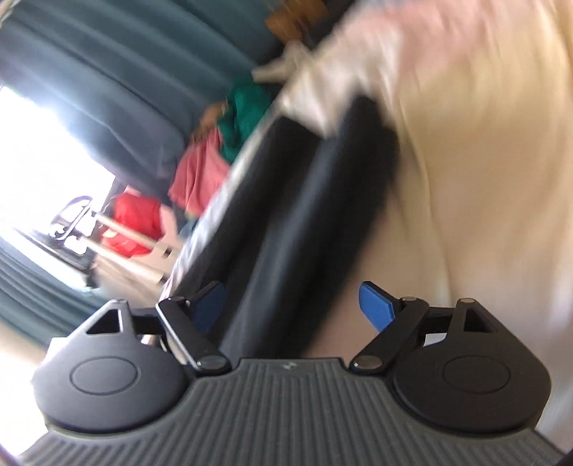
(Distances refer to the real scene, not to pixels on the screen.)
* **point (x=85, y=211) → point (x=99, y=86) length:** 69.7 cm
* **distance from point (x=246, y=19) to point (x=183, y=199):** 109.9 cm
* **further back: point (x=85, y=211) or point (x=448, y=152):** Point (x=85, y=211)
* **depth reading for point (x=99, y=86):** 100.1 cm
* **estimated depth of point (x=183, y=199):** 118.4 cm
